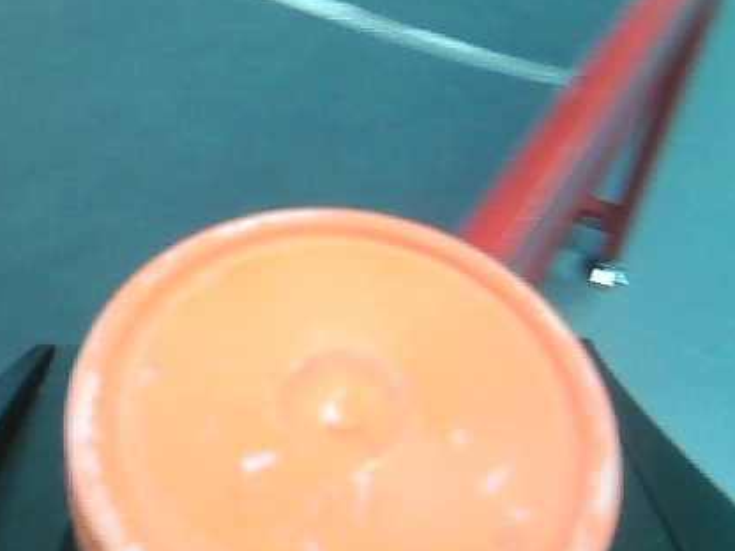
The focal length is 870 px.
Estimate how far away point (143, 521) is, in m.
0.079
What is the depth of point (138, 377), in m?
0.092
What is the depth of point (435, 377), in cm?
9.4
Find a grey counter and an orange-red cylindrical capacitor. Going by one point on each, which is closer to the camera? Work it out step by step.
Grey counter: at (108, 119), depth ≈ 66.6 cm
Orange-red cylindrical capacitor: at (345, 410), depth ≈ 9.1 cm
Comparison: 9.1 < 66.6
Answer: orange-red cylindrical capacitor
